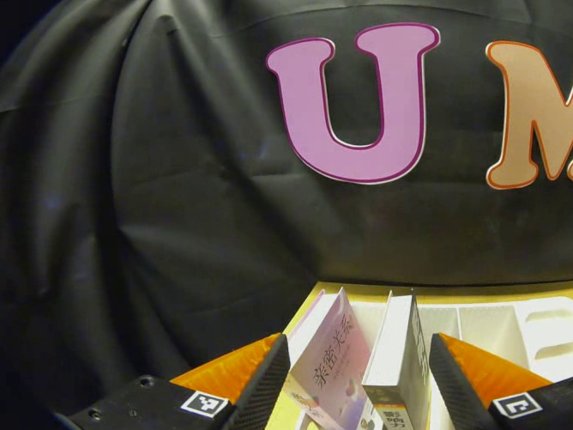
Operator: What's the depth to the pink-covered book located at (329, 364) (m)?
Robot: Close to 0.250 m.
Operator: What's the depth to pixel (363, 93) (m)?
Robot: Close to 0.409 m.
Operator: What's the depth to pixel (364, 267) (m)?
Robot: Close to 0.608 m.
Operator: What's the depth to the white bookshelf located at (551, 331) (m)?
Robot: Close to 0.187 m.
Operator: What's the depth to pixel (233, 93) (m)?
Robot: Close to 0.523 m.
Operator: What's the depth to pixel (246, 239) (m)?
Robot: Close to 0.649 m.
